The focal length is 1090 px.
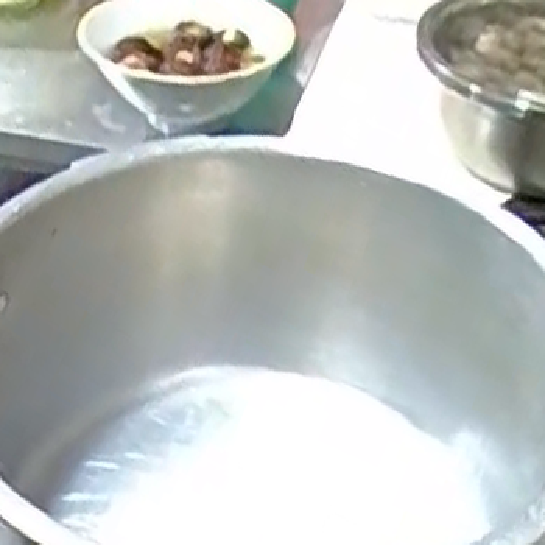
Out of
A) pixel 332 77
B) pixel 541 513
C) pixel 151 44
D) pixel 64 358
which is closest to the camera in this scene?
pixel 541 513

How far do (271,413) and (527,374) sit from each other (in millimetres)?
171

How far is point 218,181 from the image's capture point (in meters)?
0.580

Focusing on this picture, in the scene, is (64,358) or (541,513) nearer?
(541,513)

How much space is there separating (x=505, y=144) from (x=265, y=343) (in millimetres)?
289

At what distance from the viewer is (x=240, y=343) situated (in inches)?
26.33

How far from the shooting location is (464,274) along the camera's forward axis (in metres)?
0.585

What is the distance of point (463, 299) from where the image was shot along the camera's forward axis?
59.4cm

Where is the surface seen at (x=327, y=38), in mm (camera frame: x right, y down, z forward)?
(62, -260, 1257)

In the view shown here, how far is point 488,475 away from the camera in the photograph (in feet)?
2.056

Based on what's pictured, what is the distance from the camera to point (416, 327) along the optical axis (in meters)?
0.633

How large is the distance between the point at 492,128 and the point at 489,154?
0.135 ft

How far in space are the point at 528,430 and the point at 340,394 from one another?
129mm

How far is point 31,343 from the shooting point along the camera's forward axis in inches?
26.09

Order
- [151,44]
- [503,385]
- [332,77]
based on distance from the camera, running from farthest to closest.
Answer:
[332,77] → [151,44] → [503,385]

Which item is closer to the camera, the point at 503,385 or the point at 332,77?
the point at 503,385

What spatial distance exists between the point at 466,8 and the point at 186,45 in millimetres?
269

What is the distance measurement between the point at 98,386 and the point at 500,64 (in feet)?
1.402

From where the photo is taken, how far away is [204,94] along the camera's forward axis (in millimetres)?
1037

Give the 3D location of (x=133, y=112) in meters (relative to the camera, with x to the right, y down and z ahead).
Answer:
(-0.131, -0.149, 1.045)

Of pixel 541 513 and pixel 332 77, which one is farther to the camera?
pixel 332 77

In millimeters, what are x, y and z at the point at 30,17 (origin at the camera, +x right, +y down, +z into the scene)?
(-271, -283, 1255)

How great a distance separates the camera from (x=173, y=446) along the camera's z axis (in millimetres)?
649
